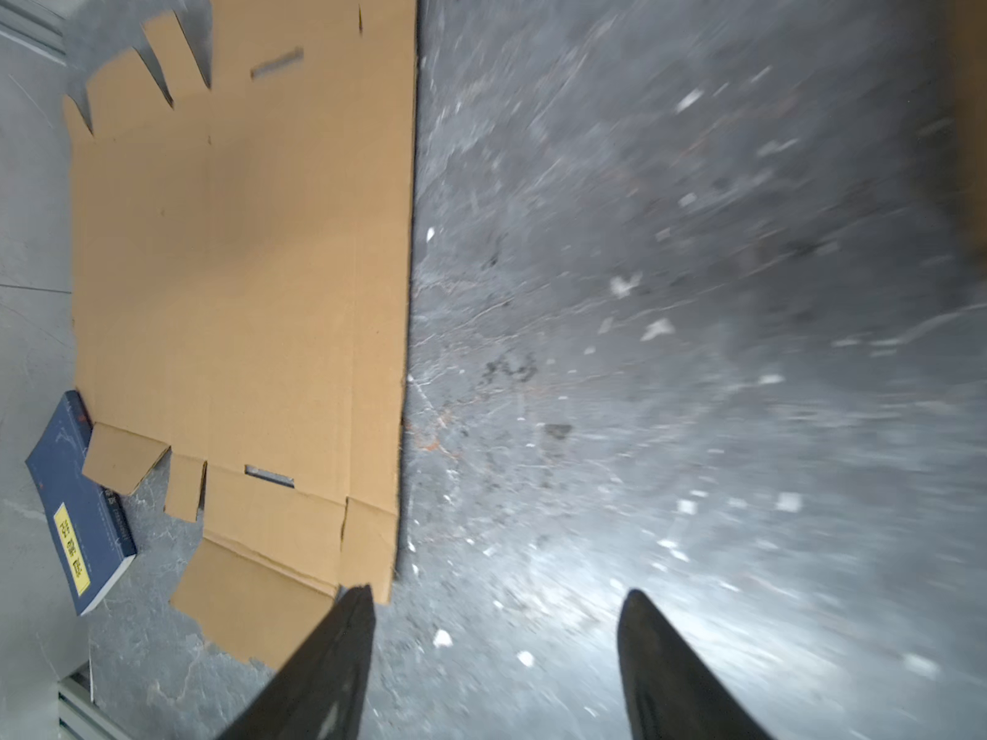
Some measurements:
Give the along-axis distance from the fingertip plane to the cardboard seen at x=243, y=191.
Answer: 0.276m
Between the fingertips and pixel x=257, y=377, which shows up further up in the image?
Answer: pixel x=257, y=377
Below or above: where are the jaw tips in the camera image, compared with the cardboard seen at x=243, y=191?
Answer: below
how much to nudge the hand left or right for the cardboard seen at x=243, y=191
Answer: 0.184m left
